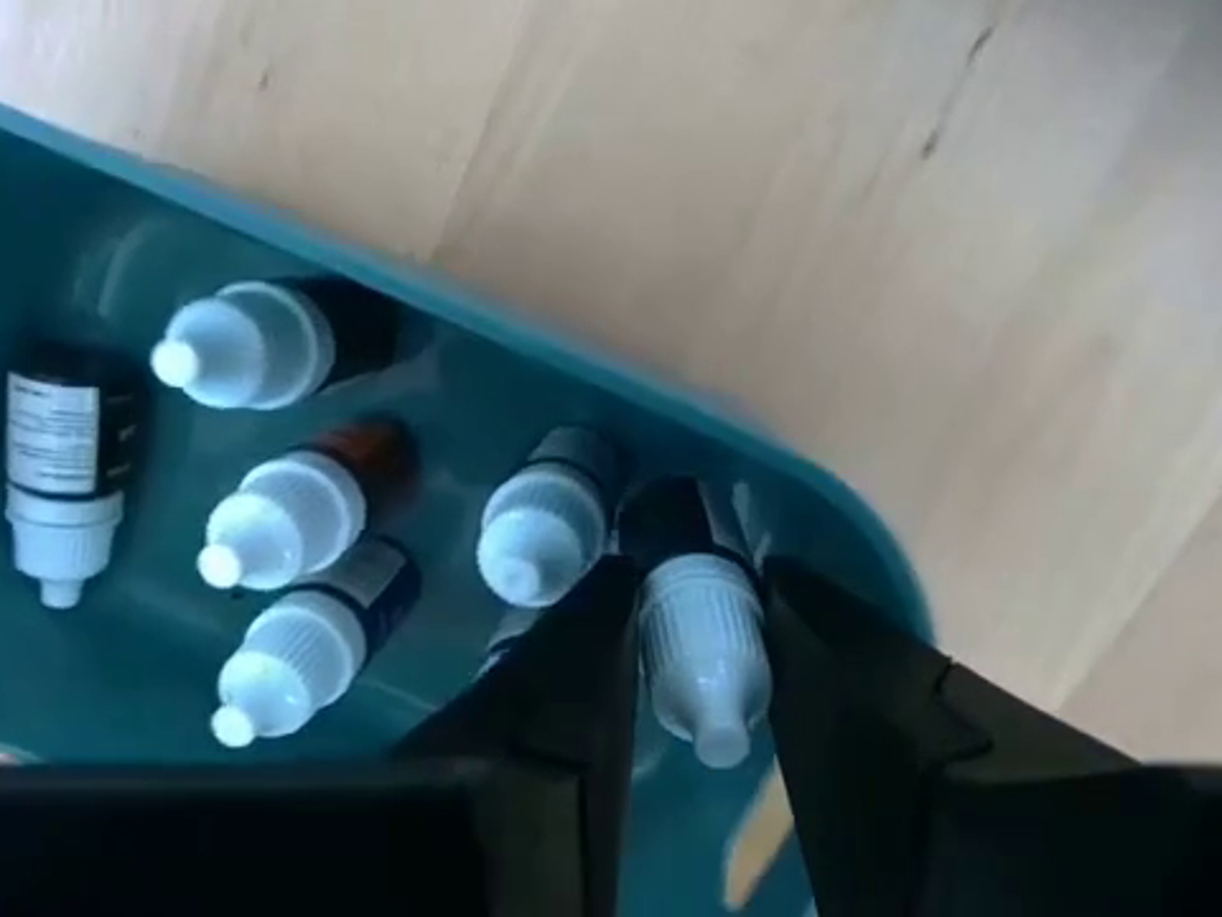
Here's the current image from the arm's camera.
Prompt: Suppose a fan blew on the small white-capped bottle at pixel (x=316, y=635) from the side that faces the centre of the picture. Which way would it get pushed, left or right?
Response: left

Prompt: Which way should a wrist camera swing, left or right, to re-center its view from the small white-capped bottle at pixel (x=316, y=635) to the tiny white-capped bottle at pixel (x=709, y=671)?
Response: right

